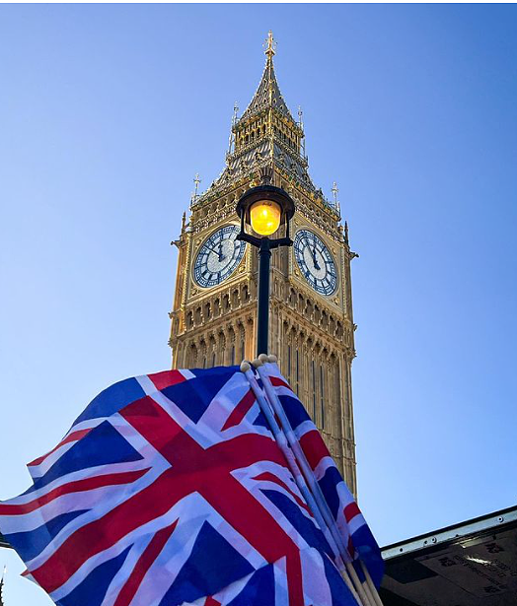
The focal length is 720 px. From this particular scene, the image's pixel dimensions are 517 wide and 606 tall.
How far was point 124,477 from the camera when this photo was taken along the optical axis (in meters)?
7.59

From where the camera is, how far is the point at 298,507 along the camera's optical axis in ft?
23.3

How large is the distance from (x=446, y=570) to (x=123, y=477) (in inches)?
228

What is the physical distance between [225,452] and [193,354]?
37.3 meters

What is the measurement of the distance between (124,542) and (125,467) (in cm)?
86

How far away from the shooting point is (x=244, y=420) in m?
7.85

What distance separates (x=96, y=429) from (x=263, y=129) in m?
50.9

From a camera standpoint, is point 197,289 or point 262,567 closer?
point 262,567

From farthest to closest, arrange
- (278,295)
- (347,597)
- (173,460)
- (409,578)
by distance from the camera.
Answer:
(278,295)
(409,578)
(173,460)
(347,597)

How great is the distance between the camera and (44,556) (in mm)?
7289

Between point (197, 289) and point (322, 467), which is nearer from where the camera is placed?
point (322, 467)

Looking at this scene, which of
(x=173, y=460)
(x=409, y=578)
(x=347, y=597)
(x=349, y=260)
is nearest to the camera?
(x=347, y=597)

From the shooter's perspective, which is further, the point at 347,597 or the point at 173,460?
the point at 173,460

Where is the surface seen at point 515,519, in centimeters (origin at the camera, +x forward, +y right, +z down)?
(941, 334, 282)

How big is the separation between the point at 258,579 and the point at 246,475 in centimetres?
114

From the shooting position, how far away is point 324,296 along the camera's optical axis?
46000 millimetres

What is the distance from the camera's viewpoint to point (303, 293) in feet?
144

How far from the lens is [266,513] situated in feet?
22.9

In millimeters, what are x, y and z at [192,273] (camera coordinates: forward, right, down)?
(46844, -4244, -1914)

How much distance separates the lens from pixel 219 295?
145 feet

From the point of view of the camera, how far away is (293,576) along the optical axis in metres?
6.39

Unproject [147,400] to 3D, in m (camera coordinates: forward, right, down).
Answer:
(8.23, -1.26, 1.11)

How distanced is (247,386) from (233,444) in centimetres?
80
